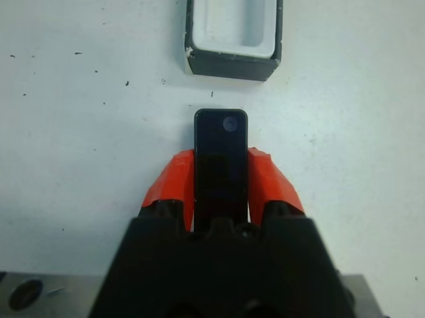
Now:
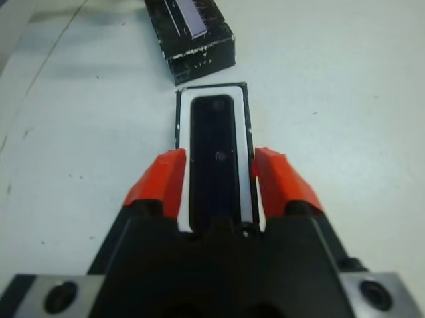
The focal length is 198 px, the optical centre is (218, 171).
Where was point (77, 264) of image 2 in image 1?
[62, 85]
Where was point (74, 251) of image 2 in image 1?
[57, 70]
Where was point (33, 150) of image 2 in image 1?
out of view
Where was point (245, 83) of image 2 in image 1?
moved
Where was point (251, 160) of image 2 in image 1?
moved
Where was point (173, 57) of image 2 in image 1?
moved
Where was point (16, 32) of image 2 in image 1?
out of view
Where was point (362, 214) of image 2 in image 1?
[366, 76]
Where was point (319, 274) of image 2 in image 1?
on the gripper
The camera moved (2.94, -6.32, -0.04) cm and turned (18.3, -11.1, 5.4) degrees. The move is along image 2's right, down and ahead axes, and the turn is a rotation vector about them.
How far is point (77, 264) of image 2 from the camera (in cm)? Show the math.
Same point in image 1: (62, 85)
Lens distortion: small
With the camera's turn undone = (62, 85) rotated by (-18.3, 11.1, -5.4) degrees = (121, 169)
Shift in y = 169 - 264 = -95 px
Pixels from centre = 169 - 171 = -2 px
Depth = (focal length * move down - pixels from centre * move ahead) / shift = (198 * (-6.32) - (-2) * (-0.04)) / (-95) = (-1251.36 - 0.08) / (-95) = -1251.44 / (-95) = 13.2 cm
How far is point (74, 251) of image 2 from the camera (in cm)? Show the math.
Same point in image 1: (57, 70)
Lens distortion: small
With the camera's turn undone = (57, 70) rotated by (-18.3, 11.1, -5.4) degrees = (118, 158)
Shift in y = 158 - 251 = -93 px
Pixels from centre = 158 - 171 = -13 px
Depth = (focal length * move down - pixels from centre * move ahead) / shift = (198 * (-6.32) - (-13) * (-0.04)) / (-93) = (-1251.36 - 0.52) / (-93) = -1251.88 / (-93) = 13.5 cm
